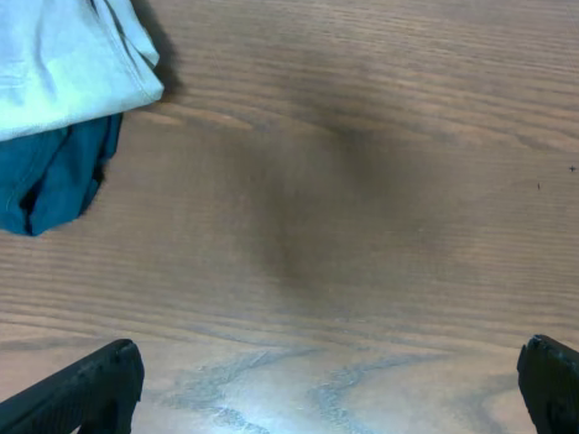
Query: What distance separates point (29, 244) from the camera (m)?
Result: Around 0.338 metres
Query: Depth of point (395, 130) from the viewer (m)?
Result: Around 0.351 metres
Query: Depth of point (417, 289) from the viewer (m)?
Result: Around 0.312 metres
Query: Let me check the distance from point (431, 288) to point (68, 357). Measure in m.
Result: Around 0.279 metres
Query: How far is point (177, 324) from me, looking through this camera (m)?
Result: Around 0.314 metres
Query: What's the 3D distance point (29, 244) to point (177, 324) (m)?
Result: Around 0.136 metres
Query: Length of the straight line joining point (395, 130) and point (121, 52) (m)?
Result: Around 0.226 metres
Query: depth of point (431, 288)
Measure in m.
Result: Around 0.312 metres
